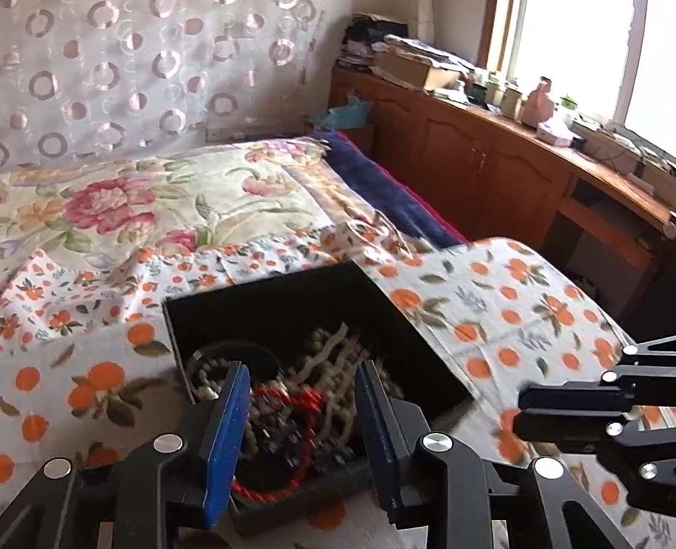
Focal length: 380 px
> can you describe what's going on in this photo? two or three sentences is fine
a gripper with dark fingers is reaching toward an open black box of beaded jewelry, which sits on a white cloth printed with orange fruit. behind it there's a bed with a floral cover, and a long wooden cabinet cluttered with things runs along the wall by a bright window.
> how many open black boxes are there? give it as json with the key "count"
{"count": 1}
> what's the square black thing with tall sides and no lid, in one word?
box
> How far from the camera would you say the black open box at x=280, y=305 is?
239 mm from the camera.
